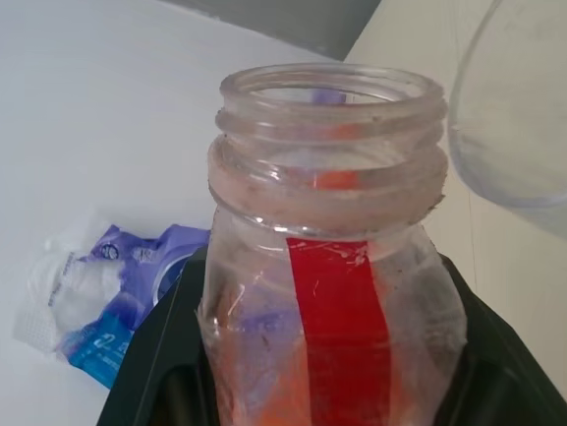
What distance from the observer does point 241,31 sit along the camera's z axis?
80.1 cm

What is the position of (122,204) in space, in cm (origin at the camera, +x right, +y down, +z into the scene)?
(-23.3, -1.3, 55.6)

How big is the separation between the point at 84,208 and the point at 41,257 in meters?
0.084

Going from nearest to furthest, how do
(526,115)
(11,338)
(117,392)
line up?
1. (117,392)
2. (526,115)
3. (11,338)

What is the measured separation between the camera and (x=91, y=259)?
0.504 meters

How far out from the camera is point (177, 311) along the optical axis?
0.067 meters

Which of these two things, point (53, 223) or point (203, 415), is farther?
point (53, 223)

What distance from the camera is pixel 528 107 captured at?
0.293 metres

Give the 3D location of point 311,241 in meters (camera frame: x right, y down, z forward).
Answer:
(0.005, 0.005, 0.065)

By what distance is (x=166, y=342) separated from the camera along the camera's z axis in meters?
0.062

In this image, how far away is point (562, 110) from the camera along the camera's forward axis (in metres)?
0.263

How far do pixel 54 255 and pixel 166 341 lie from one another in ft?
1.715

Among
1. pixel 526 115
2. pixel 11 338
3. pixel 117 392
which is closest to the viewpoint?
pixel 117 392

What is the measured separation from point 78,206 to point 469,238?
49.1 centimetres

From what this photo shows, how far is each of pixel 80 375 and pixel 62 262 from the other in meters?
0.144

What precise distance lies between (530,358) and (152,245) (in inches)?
19.99

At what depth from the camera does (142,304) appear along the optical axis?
48.8 cm

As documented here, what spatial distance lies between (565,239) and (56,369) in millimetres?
535

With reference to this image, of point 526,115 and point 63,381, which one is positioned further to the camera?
point 63,381

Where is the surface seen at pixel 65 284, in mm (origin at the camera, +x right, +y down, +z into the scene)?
(-281, 93, 492)

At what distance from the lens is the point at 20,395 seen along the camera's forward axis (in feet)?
1.465

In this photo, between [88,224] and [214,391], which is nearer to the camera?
[214,391]

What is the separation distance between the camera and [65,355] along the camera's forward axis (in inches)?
17.96
